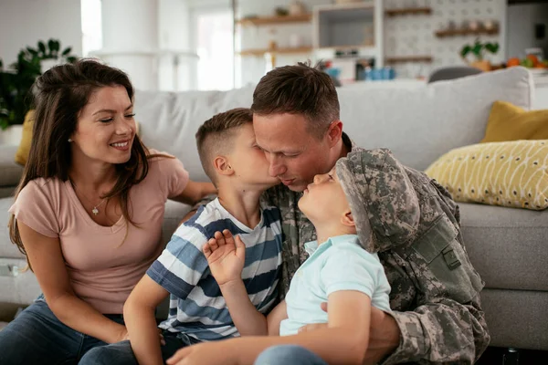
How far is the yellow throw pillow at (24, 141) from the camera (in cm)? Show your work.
Endpoints: (33, 109), (19, 164)
True size ≈ 26.4 cm
Apparent size = √((33 - 19)² + (164 - 109)²) = 57 px
Focal length ≈ 540 px
Depth = focal length × true size / apparent size = 540 × 26.4 / 57 = 250.1 cm
